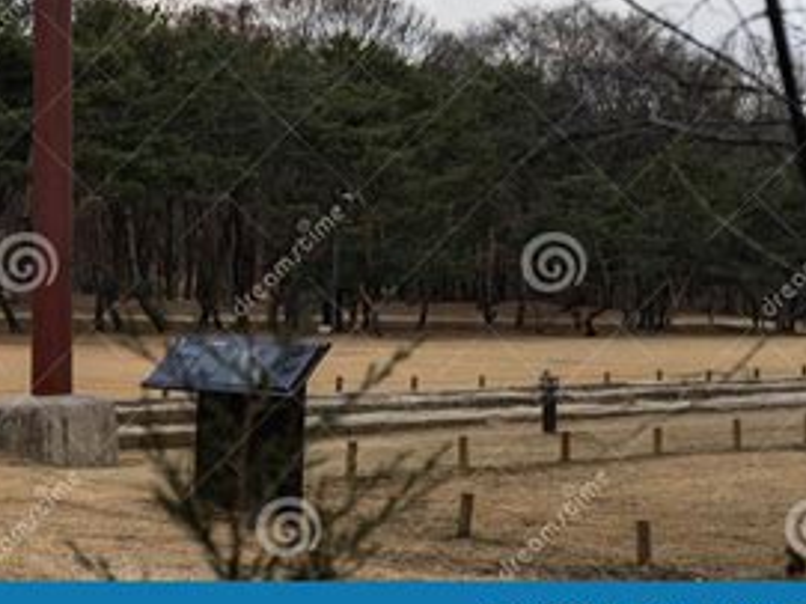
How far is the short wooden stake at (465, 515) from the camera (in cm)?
1141.4
